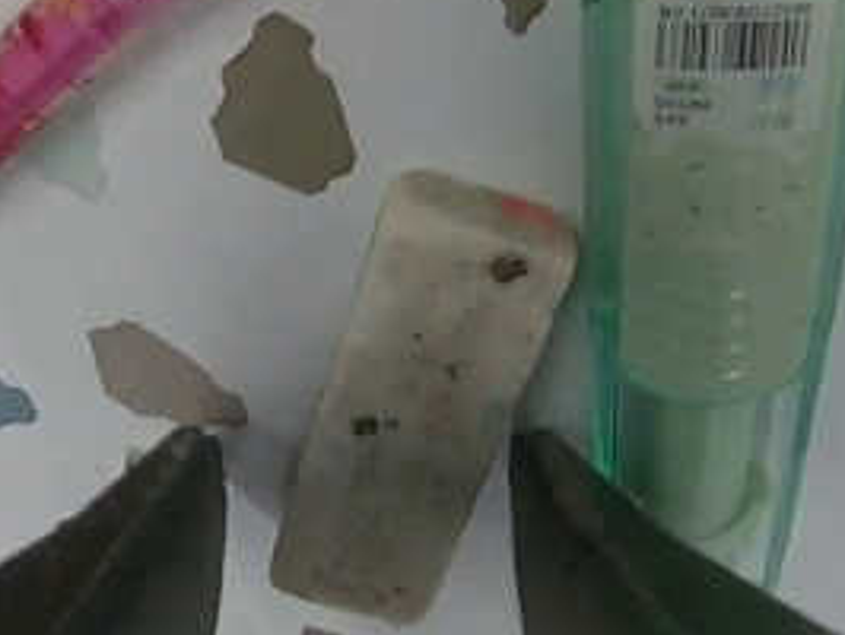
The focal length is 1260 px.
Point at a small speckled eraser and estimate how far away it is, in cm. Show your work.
Position in the image: (471, 265)
Opposite edges: (331, 371), (509, 430)
Span in pixels = sqrt((509 - 331)^2 + (430 - 371)^2) = 188 px
Physical span ≈ 2.0 cm
Distance from the camera = focal length * physical span / span in pixels = 1260 * 2.0 / 188 = 13.4 cm
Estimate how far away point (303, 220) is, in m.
0.138
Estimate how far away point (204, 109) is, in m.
0.133
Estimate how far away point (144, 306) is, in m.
0.146
